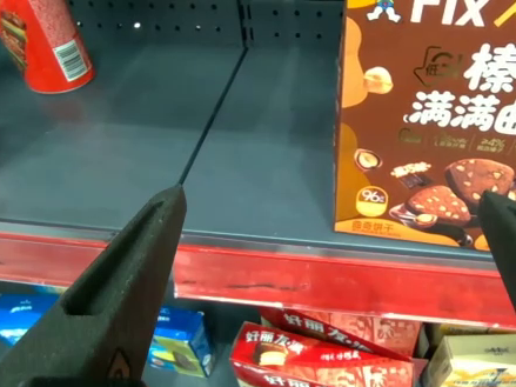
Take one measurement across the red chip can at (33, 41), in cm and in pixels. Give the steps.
True size ≈ 6.7 cm
Opposite edges: (9, 53), (73, 22)
Size in the image = √((73 − 9)² + (53 − 22)²) = 71 px
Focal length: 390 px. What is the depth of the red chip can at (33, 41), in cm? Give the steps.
Distance from the camera = focal length × true size / size in the image = 390 × 6.7 / 71 = 36.8 cm
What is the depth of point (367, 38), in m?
0.161
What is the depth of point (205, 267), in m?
0.264
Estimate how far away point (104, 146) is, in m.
0.333
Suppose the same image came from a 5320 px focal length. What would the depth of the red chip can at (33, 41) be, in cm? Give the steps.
Distance from the camera = focal length × true size / size in the image = 5320 × 6.7 / 71 = 502.0 cm
